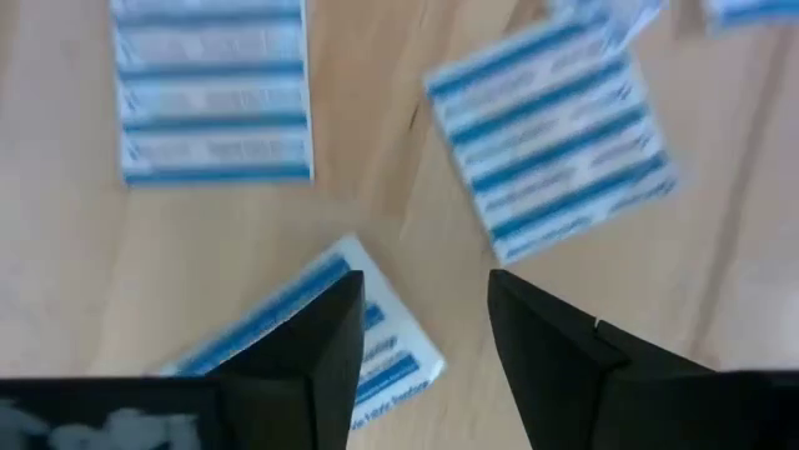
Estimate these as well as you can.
[request] how much up/down does the arm need to go, in the gripper's frame, to face the striped packet at (215, 98) straight on
Answer in inches. Round it.
[reply] Up by 2 inches.
[request] how far sideways is the striped packet at (215, 98) from the tool tip
Answer in inches. Round it.
[reply] Left by 3 inches.
[request] Is the gripper to the left of the blue-striped packet at (547, 123) in the image? Write 1 for yes and 0 for no.
[reply] 1
